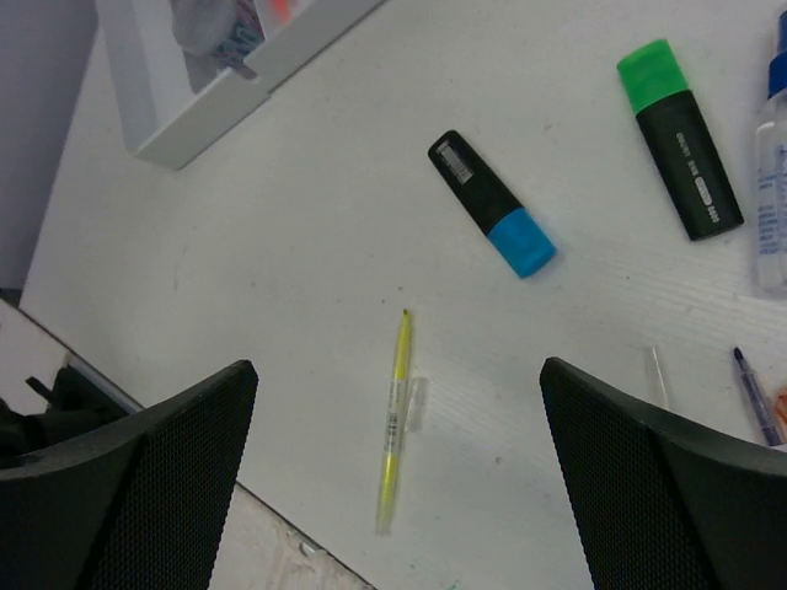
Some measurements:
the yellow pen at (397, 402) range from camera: 311 mm
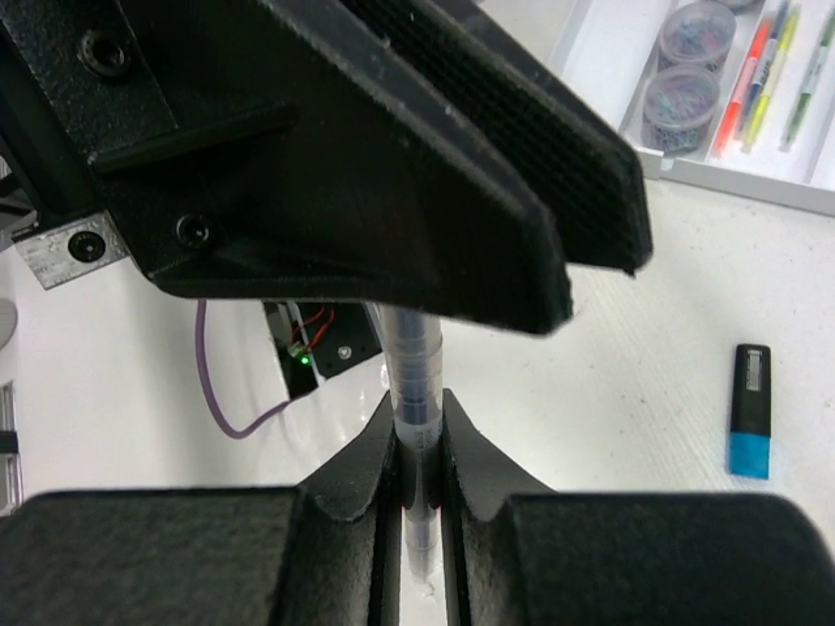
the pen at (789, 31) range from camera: 467 mm
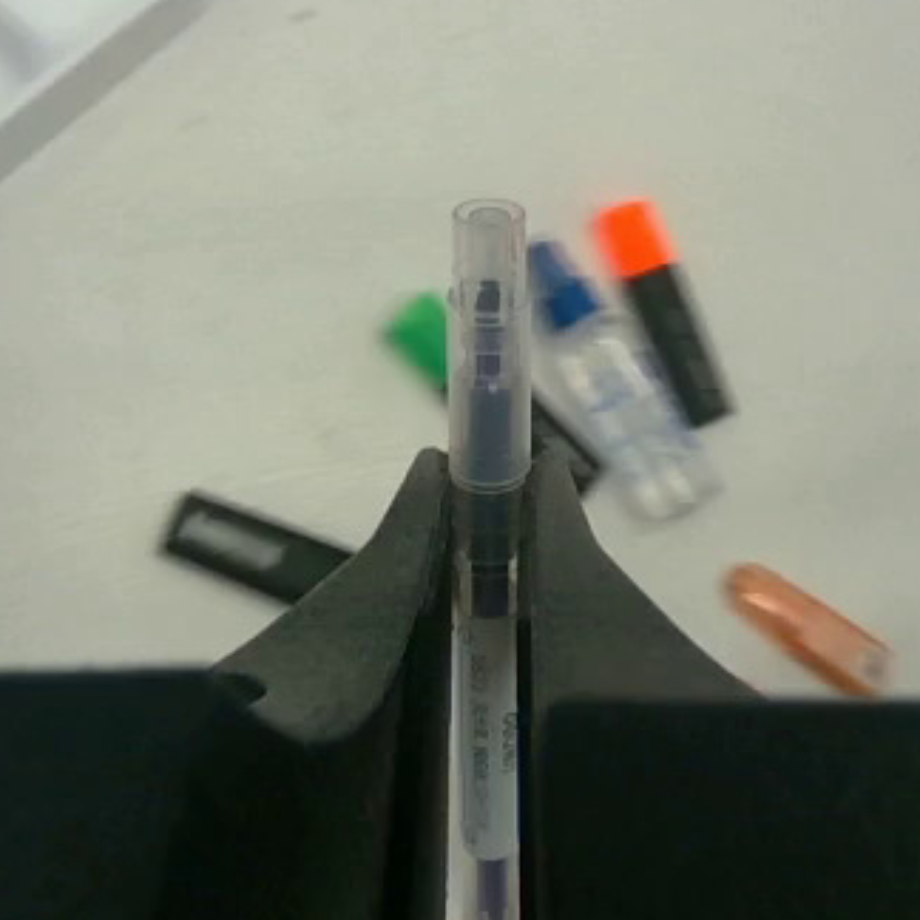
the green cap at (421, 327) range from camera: 442 mm
